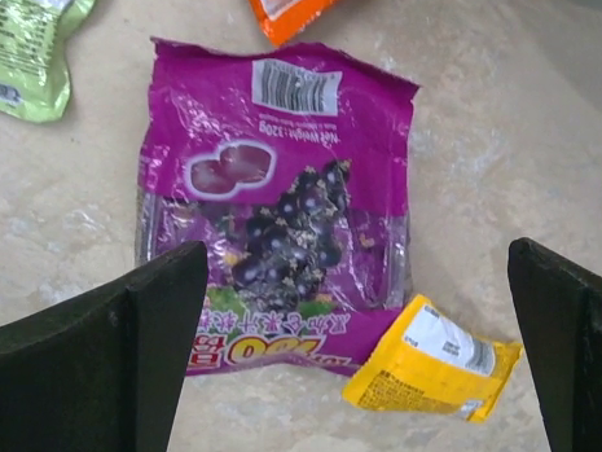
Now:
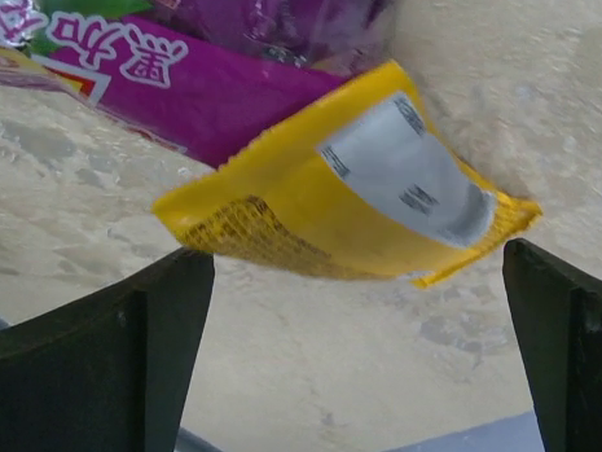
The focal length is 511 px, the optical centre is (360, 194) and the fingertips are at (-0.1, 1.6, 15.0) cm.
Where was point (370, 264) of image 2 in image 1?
[443, 394]
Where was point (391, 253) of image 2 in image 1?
[451, 383]
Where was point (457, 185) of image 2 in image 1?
[466, 338]
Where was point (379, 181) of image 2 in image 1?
[431, 343]
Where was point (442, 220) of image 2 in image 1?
[466, 357]
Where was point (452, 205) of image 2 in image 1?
[468, 348]
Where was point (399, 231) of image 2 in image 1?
[449, 367]
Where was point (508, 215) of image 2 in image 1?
[503, 352]
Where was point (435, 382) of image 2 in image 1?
out of view
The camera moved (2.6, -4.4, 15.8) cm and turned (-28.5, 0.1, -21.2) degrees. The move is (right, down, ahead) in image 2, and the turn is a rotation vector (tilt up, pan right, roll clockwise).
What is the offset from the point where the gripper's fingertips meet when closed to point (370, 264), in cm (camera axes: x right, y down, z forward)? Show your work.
Match in image 1: (443, 394)
Lens distortion: small
With the camera's turn undone = (443, 394) rotated by (28.5, -0.1, 21.2) degrees = (409, 151)
Shift in y = 151 − 264 = -113 px
Pixels from centre = 151 − 194 = -43 px
Depth = (focal length × move down − pixels from centre × move ahead) ÷ shift = (511 × (-4.4) − (-43) × 15.8) ÷ (-113) = (-2248.4 − (-679.4)) ÷ (-113) = -1569 ÷ (-113) = 13.9 cm
Right of the camera = (x − centre x) × depth ÷ focal length = (370 − 360) × 13.9 ÷ 511 = 0.3 cm
Down from the camera = (y − centre y) × depth ÷ focal length = (264 − 194) × 13.9 ÷ 511 = 1.9 cm
Offset = (right, down, depth) − fingertips = (0.3, 1.9, 13.9) − (-0.1, 1.6, 15.0) = (0.4, 0.3, -1.1) cm
Between the fingers? yes
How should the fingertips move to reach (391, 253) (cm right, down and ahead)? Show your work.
Match in image 1: (451, 383)
Lens distortion: small
With the camera's turn undone = (451, 383) rotated by (28.5, -0.1, 21.2) degrees = (420, 144)
Shift in y = 144 − 253 = -109 px
Pixels from centre = 144 − 194 = -50 px
Depth = (focal length × move down − pixels from centre × move ahead) ÷ shift = (511 × (-4.4) − (-50) × 15.8) ÷ (-109) = (-2248.4 − (-790)) ÷ (-109) = -1458.4 ÷ (-109) = 13.4 cm
Right of the camera = (x − centre x) × depth ÷ focal length = (391 − 360) × 13.4 ÷ 511 = 0.8 cm
Down from the camera = (y − centre y) × depth ÷ focal length = (253 − 194) × 13.4 ÷ 511 = 1.5 cm
Offset = (right, down, depth) − fingertips = (0.8, 1.5, 13.4) − (-0.1, 1.6, 15.0) = (0.9, -0.1, -1.6) cm
Between the fingers? maybe
